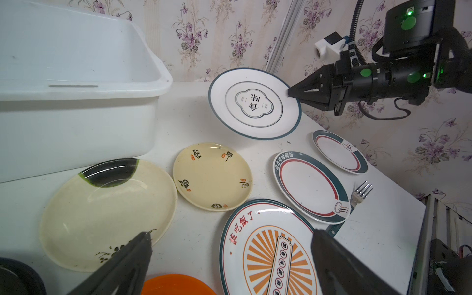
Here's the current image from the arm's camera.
is the white plastic bin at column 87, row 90 left of the jaws
Write 1 for yes and 0 for no.
1
What is the forward (approach-axis) distance from the jaw tips to the white plastic bin in meters? A rough figure will do.
0.12
In the eye-in-hand camera, how far vertically is the white plastic bin from the gripper's approach line in meters? A rough figure will do. Positive means up.
0.06
